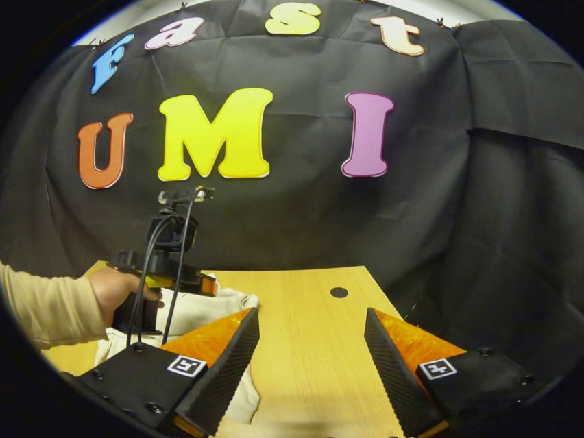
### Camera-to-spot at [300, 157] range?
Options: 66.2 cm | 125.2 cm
66.2 cm

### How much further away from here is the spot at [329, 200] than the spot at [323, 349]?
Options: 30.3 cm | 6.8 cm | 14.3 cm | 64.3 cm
30.3 cm

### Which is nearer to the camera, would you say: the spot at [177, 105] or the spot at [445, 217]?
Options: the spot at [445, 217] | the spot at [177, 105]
the spot at [177, 105]

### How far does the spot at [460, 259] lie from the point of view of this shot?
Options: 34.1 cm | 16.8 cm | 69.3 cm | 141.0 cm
69.3 cm

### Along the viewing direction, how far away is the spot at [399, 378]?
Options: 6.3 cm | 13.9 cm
6.3 cm

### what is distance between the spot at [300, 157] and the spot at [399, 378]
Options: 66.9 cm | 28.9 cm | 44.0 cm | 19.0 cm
66.9 cm

